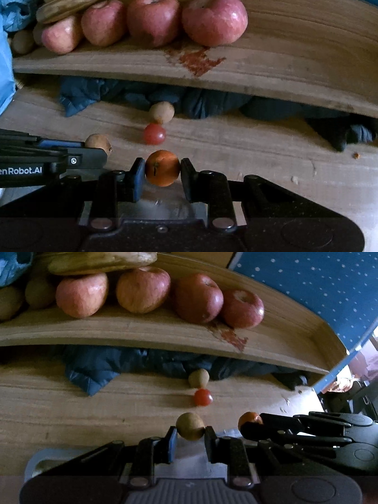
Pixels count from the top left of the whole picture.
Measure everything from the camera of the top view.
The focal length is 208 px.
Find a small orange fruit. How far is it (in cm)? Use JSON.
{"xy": [162, 168], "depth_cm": 14.0}
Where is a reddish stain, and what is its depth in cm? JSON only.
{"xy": [196, 60], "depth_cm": 21.2}
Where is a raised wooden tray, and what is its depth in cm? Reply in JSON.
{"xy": [285, 67], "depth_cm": 18.1}
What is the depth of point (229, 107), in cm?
22.2
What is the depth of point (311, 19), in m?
0.184
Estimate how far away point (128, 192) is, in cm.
9.7
